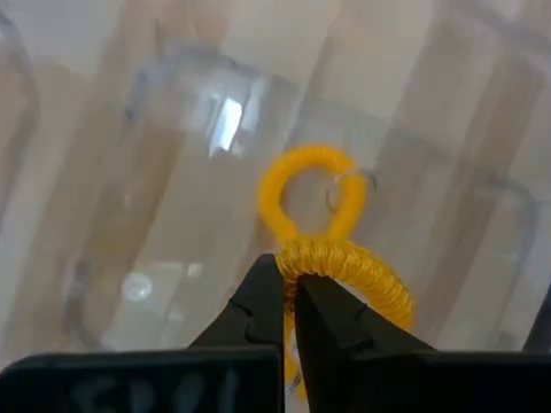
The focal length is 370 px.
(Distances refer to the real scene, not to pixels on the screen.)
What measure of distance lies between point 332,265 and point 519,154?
0.598 feet

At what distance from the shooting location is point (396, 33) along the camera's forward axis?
0.188m

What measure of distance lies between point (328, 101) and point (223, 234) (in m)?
0.082

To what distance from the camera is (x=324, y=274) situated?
3.76 inches

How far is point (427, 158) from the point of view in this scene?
0.665 feet

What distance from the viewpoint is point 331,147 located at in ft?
0.608

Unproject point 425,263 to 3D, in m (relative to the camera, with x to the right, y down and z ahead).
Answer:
(0.083, 0.032, 0.212)

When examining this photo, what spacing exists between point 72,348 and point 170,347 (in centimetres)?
4.4

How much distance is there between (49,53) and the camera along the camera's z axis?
14.5 cm

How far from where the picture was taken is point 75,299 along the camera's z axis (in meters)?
0.161

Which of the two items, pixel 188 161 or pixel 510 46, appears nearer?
pixel 188 161

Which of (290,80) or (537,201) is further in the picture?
(537,201)

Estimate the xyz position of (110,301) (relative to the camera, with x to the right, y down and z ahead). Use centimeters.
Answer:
(-7.5, 4.3, 16.5)

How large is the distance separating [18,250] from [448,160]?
8.46 inches

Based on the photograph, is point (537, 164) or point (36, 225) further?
point (537, 164)

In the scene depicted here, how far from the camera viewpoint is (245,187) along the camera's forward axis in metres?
0.176

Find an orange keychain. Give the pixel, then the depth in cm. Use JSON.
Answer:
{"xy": [346, 275], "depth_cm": 9.7}

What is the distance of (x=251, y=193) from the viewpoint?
0.177 m
